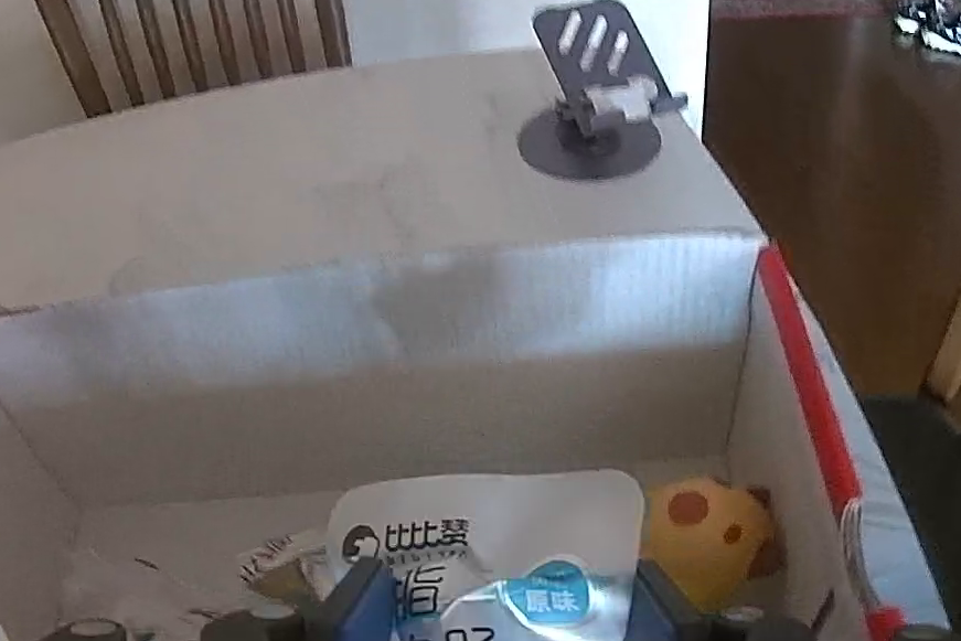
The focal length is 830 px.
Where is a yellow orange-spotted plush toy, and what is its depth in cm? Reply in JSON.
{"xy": [706, 537], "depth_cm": 22.8}
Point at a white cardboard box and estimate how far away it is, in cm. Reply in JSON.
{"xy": [353, 339], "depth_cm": 26.0}
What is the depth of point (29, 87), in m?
1.102
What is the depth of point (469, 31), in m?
1.177
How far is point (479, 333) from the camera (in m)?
0.260
